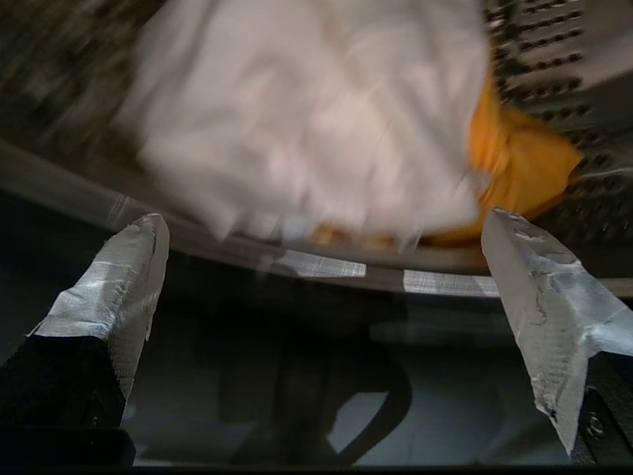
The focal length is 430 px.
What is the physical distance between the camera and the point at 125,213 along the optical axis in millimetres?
178

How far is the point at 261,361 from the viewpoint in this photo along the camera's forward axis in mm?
183

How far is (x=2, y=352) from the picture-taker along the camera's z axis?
0.457ft

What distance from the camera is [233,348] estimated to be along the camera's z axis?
18.1 cm

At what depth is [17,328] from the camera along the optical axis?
0.143m

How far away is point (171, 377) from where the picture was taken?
0.174 m

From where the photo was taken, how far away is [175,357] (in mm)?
175

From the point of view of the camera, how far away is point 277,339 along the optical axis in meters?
0.187
